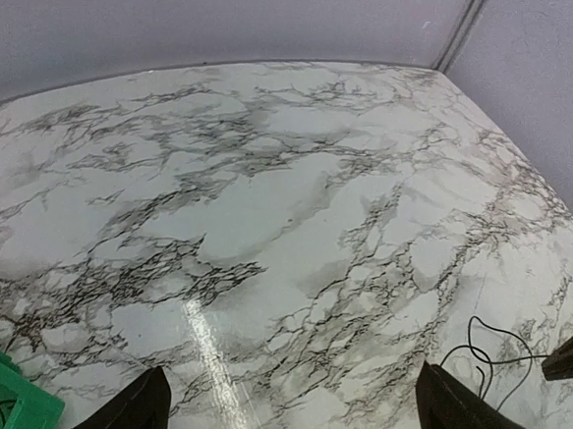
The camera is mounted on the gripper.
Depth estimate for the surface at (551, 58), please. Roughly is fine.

About 0.45 m.

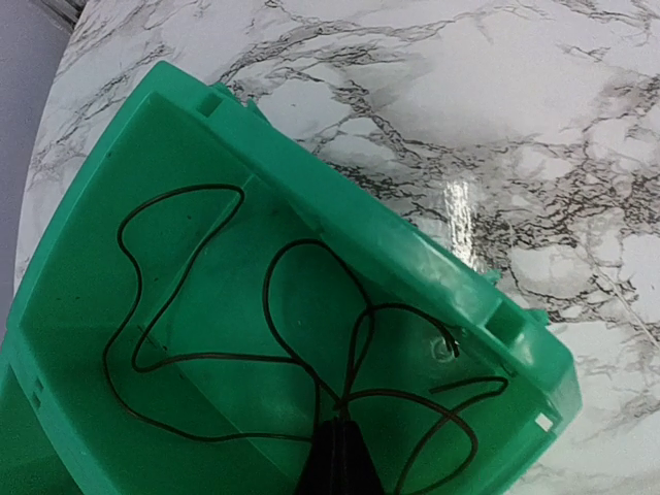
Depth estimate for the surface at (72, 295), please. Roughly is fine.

About 0.11 m.

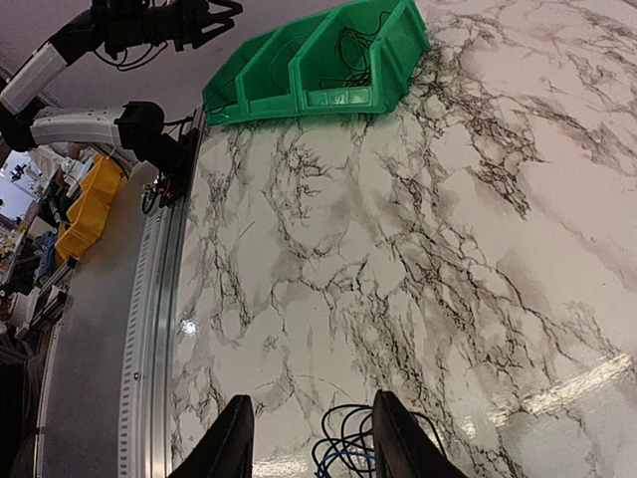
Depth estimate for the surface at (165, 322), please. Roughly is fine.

About 0.40 m.

